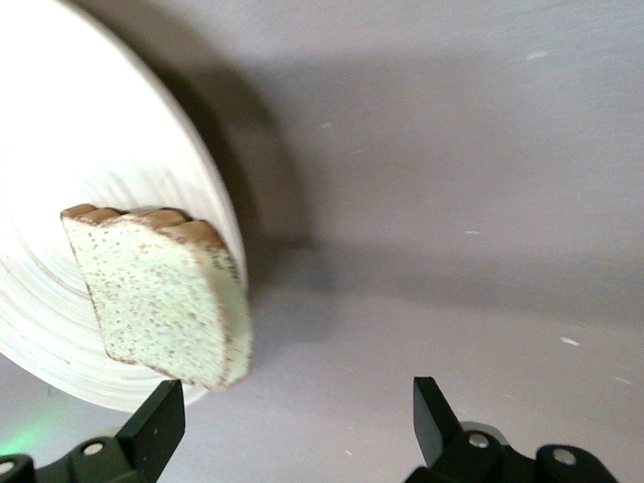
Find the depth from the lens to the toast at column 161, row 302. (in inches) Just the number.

9.1

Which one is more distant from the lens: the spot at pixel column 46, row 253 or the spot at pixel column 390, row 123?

spot at pixel column 46, row 253

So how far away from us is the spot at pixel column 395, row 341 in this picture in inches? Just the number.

9.9

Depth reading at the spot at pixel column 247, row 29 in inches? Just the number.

7.7

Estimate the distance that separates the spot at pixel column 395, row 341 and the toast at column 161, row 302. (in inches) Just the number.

5.8

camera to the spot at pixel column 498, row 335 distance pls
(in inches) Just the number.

9.0

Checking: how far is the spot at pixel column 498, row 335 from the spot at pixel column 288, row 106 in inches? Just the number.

7.0

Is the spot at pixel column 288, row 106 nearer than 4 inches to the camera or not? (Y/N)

N

